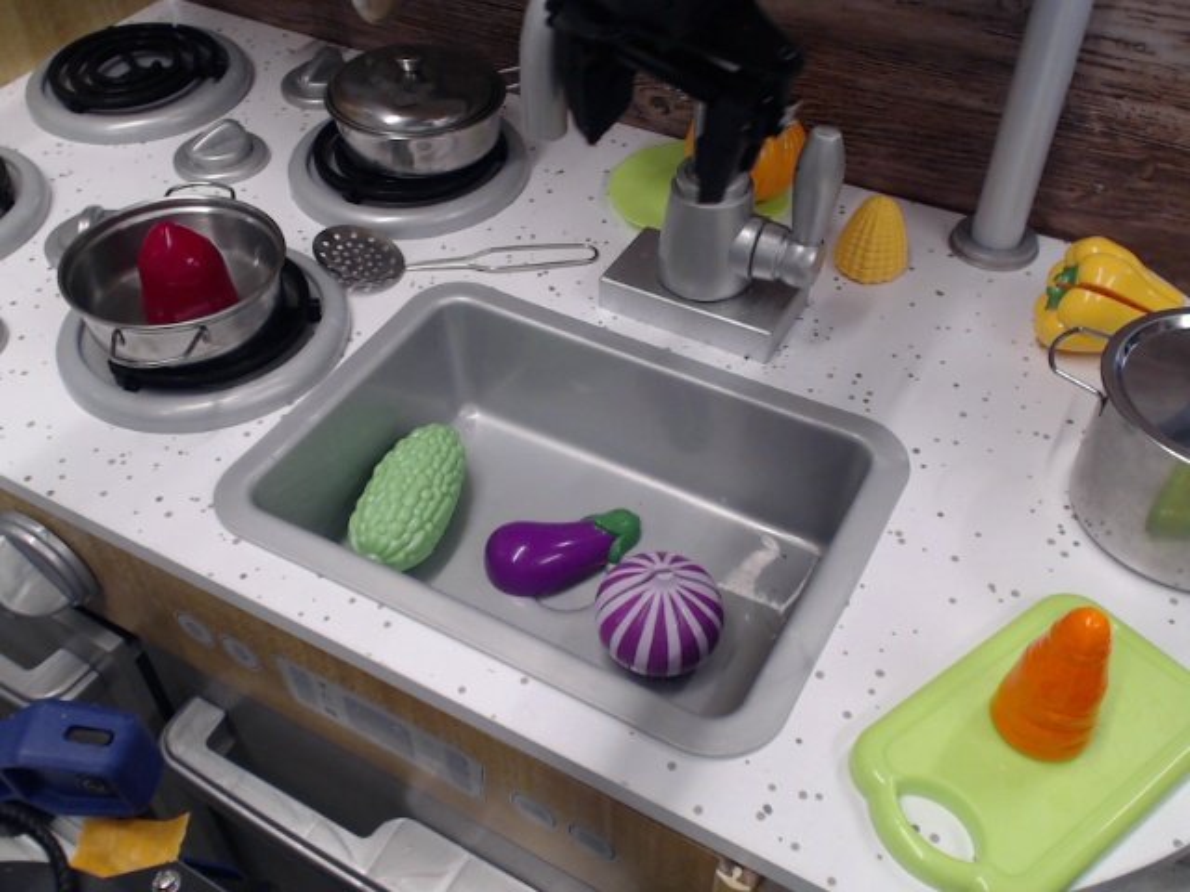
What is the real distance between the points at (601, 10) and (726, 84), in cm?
5.7
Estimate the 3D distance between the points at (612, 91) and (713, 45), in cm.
7.2
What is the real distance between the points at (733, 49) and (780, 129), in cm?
3.0
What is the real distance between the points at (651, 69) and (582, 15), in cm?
3.0
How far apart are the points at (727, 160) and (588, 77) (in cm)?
6.3
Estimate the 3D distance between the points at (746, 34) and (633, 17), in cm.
3.7
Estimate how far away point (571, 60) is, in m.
0.400
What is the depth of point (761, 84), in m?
0.364
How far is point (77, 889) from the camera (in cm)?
26.1
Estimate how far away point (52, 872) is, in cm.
26.4
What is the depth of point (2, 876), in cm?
26.4
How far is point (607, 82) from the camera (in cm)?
41.6
